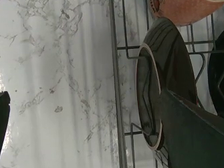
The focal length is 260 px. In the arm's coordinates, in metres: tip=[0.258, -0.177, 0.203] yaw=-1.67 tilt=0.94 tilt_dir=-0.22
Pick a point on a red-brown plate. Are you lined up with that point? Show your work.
Red-brown plate: at (163, 77)
Spot straight below the gripper: (62, 87)
Offset right in the image ≈ 0.079 m
Offset up in the image ≈ 0.011 m
Image right, in the arm's axes = (cos(yaw), sin(yaw)) = (cos(-1.67), sin(-1.67)) = (-0.099, -0.995)
Image up, in the arm's axes = (-sin(yaw), cos(yaw)) = (0.995, -0.099)
Move = offset right × image right + offset up × image up = 0.079 × (-0.099, -0.995) + 0.011 × (0.995, -0.099) = (0.003, -0.080) m
Goal = tip + move = (0.258, -0.177) + (0.003, -0.080) = (0.261, -0.257) m
Length of the move = √(0.003² + (-0.080)²) = 0.080 m
Lined up (within 0.02 m)? 0.080 ≥ 0.02, so no
